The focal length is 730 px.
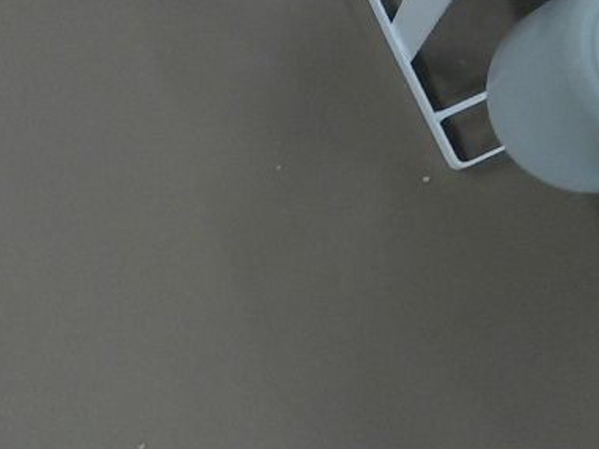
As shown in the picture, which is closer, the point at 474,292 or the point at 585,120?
the point at 585,120

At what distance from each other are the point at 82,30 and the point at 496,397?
10.39 inches

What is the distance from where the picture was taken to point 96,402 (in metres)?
0.345

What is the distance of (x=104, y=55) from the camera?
351 mm

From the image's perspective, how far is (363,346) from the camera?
0.347 meters

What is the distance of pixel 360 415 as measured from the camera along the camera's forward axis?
1.133 feet

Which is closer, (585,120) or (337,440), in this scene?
(585,120)

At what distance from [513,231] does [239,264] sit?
13.2 cm

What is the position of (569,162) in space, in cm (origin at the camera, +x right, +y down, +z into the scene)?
(8.6, -2.0, 22.9)

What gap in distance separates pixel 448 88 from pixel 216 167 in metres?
0.119

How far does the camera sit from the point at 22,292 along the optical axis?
34.7 centimetres

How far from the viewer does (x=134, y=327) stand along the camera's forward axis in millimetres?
346

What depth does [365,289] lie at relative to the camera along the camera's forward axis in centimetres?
34.8

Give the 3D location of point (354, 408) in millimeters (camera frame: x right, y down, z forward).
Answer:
(26, 86, 345)

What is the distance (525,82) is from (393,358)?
0.535ft

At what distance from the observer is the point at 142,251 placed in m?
0.348

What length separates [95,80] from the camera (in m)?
0.351

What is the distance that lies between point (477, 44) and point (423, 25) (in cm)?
7.2

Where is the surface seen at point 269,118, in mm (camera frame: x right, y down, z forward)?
(-14, -51, 351)

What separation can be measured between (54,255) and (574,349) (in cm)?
25.0
